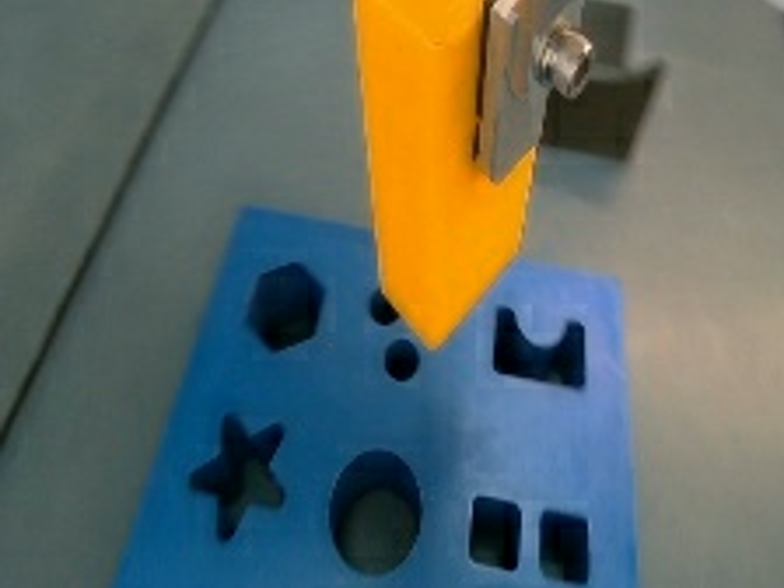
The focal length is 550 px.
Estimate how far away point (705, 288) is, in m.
0.382
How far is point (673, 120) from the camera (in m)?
0.457
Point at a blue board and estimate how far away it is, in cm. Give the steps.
Position in the image: (306, 414)
Endpoints: (166, 439), (628, 439)
Size in pixels = 628 - 166 = 462 px
Actual size ≈ 22.8 cm
Distance from the camera = focal length * actual size / size in pixels = 550 * 22.8 / 462 = 27.1 cm
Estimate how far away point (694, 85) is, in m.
0.478
